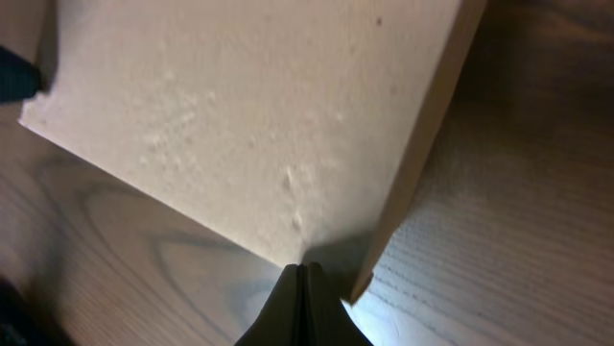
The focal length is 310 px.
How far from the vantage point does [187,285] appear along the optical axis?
26.0 centimetres

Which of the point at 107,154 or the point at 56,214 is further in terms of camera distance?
the point at 56,214

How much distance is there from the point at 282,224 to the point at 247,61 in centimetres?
5.6

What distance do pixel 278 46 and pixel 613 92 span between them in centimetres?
16.0

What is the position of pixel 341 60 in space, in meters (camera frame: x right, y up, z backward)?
(0.011, 0.033, -0.093)

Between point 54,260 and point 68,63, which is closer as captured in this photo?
point 68,63

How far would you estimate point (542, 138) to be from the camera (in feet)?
0.515

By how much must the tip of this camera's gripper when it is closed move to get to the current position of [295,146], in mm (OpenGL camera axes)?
(-3, 43, -4)

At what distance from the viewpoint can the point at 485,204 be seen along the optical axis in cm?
16.8

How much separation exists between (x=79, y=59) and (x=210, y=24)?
7.9 centimetres

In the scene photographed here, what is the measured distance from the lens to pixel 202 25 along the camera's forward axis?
0.376 feet

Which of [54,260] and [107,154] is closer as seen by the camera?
[107,154]

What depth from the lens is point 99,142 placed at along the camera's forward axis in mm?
138

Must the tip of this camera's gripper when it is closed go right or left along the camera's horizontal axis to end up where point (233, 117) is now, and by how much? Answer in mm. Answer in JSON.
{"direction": "left", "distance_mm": 24}

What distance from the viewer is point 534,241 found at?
15.9 cm

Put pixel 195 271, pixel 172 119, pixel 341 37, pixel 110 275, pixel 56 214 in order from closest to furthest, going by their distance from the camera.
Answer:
pixel 341 37 < pixel 172 119 < pixel 195 271 < pixel 110 275 < pixel 56 214

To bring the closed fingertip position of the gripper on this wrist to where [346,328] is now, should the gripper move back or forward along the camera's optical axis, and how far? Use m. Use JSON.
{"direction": "back", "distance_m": 0.037}

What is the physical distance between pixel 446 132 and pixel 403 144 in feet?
0.344

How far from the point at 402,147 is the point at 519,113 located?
4.54 inches

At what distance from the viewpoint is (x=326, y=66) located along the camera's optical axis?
0.095m

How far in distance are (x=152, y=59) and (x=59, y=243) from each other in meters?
0.320

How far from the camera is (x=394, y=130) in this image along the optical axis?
0.286 feet

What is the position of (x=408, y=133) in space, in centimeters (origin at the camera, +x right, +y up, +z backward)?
(2.9, 1.1, -8.6)

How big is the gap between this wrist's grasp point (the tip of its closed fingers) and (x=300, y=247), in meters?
0.012

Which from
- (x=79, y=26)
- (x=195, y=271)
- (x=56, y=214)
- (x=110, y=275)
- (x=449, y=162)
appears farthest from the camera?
(x=56, y=214)

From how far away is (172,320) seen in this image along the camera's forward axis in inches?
10.56

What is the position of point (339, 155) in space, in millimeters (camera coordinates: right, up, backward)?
(10, 5, -93)
